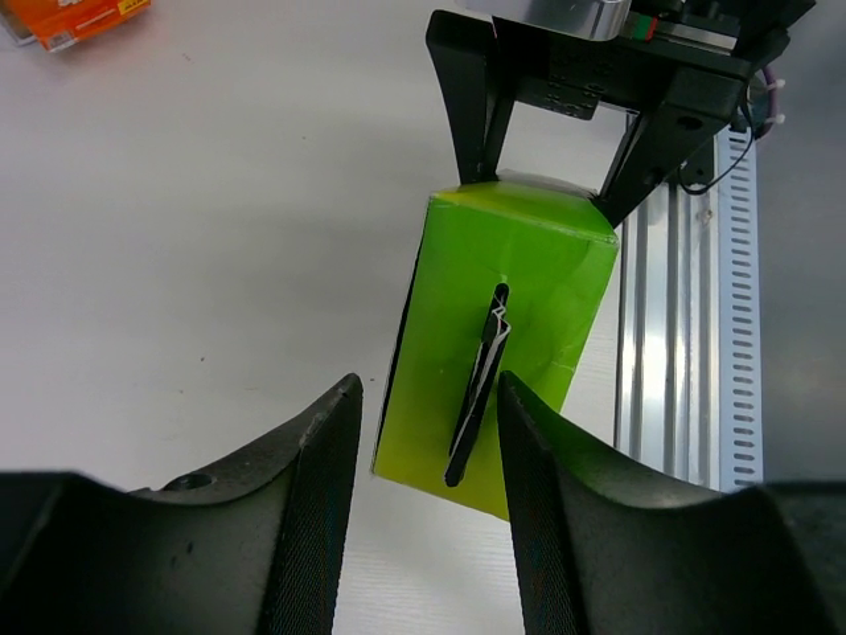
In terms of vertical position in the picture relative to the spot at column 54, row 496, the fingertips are further up.
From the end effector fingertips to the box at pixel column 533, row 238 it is 0.05 metres.
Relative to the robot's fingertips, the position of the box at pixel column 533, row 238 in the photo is higher.
